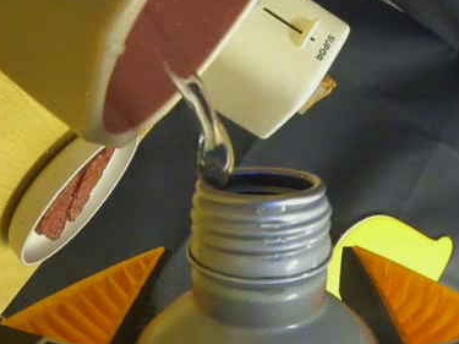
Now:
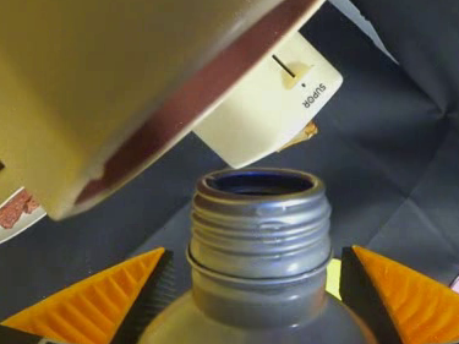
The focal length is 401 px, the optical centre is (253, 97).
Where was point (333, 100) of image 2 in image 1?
[345, 51]
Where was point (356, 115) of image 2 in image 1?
[371, 65]
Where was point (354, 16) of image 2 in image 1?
out of view
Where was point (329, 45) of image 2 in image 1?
out of view
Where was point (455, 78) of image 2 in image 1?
out of view
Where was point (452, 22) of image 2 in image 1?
out of view
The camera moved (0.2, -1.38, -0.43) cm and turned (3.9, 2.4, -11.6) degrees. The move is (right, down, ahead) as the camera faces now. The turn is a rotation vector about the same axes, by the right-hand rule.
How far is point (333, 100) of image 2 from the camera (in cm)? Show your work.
In image 1: (345, 51)
Lens distortion: too large to triangulate
Estimated depth ≈ 94.5 cm
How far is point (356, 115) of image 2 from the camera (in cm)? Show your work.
In image 1: (371, 65)
Lens distortion: too large to triangulate
Estimated depth ≈ 96.2 cm
